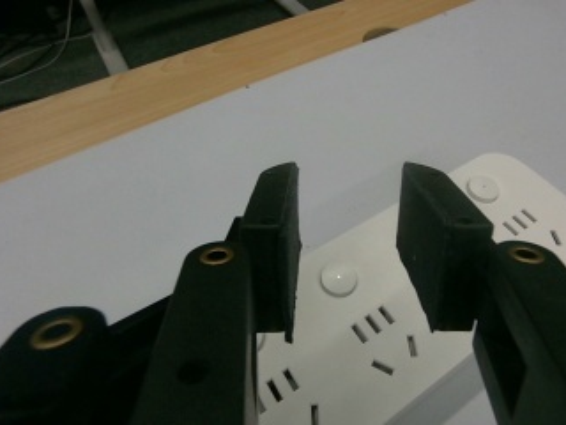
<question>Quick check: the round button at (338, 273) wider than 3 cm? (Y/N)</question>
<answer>N</answer>
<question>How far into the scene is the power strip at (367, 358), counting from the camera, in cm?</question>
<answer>13.6 cm</answer>
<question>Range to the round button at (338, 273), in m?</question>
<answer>0.153 m</answer>
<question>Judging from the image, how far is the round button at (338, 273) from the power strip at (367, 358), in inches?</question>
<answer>1.3 in</answer>
